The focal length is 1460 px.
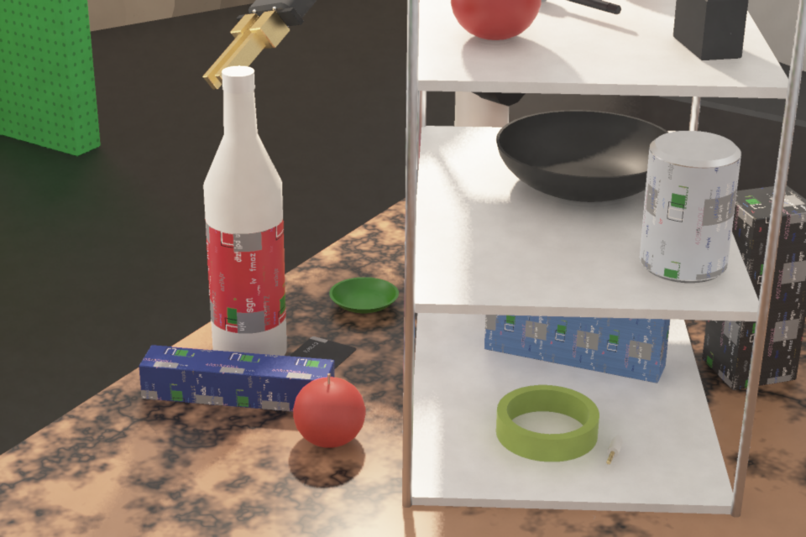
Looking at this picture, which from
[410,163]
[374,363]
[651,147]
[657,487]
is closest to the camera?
[410,163]

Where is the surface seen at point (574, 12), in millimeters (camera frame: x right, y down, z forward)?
(147, -220, 1256)

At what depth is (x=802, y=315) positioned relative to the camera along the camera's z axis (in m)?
1.430

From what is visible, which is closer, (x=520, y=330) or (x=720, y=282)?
(x=720, y=282)

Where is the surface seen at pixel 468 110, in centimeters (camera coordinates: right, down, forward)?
(8.0, -19.5, 179.8)

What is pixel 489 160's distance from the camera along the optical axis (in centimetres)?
145.2

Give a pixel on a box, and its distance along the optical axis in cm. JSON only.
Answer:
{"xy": [227, 377], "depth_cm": 139.5}

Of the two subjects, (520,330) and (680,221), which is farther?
(520,330)

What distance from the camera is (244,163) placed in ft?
4.562

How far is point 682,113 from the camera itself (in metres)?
1.866

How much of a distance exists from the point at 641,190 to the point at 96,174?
2564mm

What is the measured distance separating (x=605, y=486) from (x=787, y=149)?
0.351m

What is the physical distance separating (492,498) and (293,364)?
0.839 feet

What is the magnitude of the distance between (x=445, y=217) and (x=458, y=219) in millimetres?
13

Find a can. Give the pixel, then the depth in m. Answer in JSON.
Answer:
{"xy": [689, 205], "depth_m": 1.183}

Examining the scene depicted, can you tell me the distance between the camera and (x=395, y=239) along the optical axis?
1.748m

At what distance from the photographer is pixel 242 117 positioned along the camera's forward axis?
4.525ft

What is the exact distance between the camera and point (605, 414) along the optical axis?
1388 millimetres

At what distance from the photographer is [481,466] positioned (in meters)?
1.308
